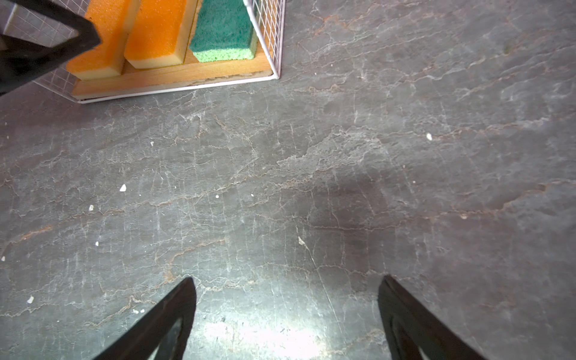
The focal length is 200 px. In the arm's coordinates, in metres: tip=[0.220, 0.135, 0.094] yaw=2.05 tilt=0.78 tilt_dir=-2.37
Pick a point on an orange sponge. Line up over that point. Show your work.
Orange sponge: at (111, 15)
Where the gripper would land: (309, 265)
Gap right in the picture: about -0.249 m
Gap up in the picture: about 0.289 m
Picture right, in the arm's axes = (cos(yaw), sin(yaw)) = (cos(2.05), sin(2.05)) = (-0.461, 0.887)
Picture up, in the arm's axes = (-sin(yaw), cos(yaw)) = (-0.887, -0.461)
Move = gap right * picture right + gap up * picture up = -0.249 * (-0.461, 0.887) + 0.289 * (-0.887, -0.461) = (-0.142, -0.354) m
Goal = tip + move = (0.220, 0.135) + (-0.142, -0.354) = (0.078, -0.219) m
Distance to move = sqrt((-0.142)^2 + (-0.354)^2) = 0.381 m
Already lined up (within 0.02 m)? 0.381 >= 0.02, so no
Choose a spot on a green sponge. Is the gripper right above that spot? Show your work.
Green sponge: at (225, 35)
Where the gripper would land: (309, 265)
Gap right in the picture: about -0.073 m
Gap up in the picture: about 0.209 m
Picture right, in the arm's axes = (cos(yaw), sin(yaw)) = (cos(2.05), sin(2.05)) = (-0.461, 0.887)
Picture up, in the arm's axes = (-sin(yaw), cos(yaw)) = (-0.887, -0.461)
Move = gap right * picture right + gap up * picture up = -0.073 * (-0.461, 0.887) + 0.209 * (-0.887, -0.461) = (-0.152, -0.161) m
Goal = tip + move = (0.220, 0.135) + (-0.152, -0.161) = (0.068, -0.026) m
Distance to move = sqrt((-0.152)^2 + (-0.161)^2) = 0.221 m
Lined up (within 0.02 m)? 0.221 >= 0.02, so no
